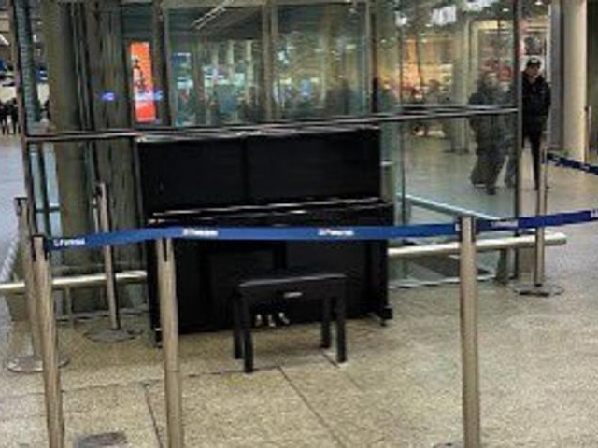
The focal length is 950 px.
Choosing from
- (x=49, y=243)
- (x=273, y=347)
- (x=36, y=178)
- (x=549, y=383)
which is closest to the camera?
(x=49, y=243)

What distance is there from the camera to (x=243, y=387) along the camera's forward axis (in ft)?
16.8

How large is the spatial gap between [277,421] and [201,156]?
7.53 ft

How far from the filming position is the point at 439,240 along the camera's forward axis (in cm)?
747

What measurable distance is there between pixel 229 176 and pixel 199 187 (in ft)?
0.68

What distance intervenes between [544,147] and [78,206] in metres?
3.94

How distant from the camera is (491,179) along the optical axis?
7.91 m

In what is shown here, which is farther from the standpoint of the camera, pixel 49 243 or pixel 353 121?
pixel 353 121

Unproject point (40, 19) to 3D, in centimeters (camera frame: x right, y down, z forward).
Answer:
(-187, -149, 699)

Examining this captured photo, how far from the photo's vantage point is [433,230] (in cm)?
419

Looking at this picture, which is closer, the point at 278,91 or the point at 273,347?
the point at 273,347

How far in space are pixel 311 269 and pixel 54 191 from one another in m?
2.51

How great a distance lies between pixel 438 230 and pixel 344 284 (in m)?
1.40

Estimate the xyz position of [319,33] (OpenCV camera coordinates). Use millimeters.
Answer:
(164, -1552, 7709)

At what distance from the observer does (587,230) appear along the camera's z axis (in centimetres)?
967

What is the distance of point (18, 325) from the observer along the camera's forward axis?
6831 millimetres

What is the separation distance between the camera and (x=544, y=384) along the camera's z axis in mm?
4926

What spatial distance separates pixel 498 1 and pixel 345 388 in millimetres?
3892

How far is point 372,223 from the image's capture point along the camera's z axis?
20.8 feet

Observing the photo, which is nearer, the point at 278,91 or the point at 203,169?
the point at 203,169

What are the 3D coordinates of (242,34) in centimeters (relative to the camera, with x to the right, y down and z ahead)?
(-46, -155, 776)

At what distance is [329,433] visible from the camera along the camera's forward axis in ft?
14.3

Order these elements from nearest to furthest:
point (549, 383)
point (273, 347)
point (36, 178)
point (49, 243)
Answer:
1. point (49, 243)
2. point (549, 383)
3. point (273, 347)
4. point (36, 178)
